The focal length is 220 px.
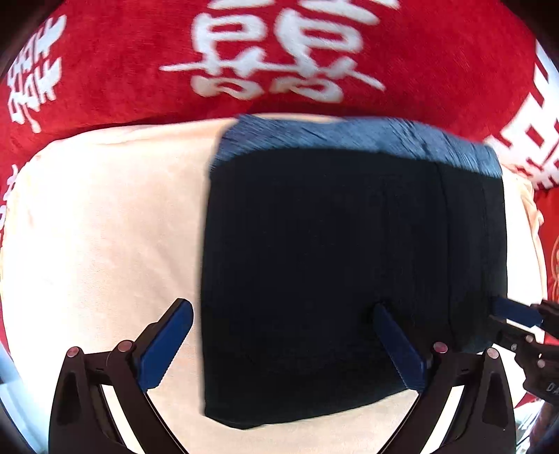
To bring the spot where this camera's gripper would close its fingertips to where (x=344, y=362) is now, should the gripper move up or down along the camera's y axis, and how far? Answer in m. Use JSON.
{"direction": "down", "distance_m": 0.030}

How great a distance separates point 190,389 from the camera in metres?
0.150

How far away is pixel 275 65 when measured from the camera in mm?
130

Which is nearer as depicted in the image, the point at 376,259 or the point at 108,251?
the point at 376,259

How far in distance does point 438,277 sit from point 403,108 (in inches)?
6.34

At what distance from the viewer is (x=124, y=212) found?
0.586ft

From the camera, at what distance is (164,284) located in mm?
171

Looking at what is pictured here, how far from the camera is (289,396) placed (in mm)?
89

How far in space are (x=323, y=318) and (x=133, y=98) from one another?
25.6cm

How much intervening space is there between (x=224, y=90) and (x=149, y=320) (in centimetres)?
21.8

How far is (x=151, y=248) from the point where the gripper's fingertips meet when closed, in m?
0.129

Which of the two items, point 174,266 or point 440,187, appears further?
point 174,266

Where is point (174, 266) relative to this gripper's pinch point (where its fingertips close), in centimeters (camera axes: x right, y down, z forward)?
(-9.4, -0.9, 4.4)

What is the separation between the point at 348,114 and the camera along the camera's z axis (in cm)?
18.2

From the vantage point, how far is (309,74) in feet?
0.456

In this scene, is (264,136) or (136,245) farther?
(136,245)

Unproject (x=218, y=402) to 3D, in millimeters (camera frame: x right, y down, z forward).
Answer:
(-34, 89, 88)

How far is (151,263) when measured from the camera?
173mm

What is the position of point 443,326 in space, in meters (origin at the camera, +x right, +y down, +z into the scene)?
(0.103, 0.057, 0.100)

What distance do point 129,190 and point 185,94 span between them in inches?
4.41

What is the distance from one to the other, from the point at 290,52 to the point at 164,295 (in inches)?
8.89

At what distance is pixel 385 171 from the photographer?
0.118 m

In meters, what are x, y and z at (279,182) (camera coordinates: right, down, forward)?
(-0.001, -0.030, 0.118)

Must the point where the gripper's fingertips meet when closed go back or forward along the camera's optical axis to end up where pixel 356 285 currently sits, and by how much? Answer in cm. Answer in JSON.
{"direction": "back", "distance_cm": 2.5}

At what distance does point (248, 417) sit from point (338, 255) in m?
0.103
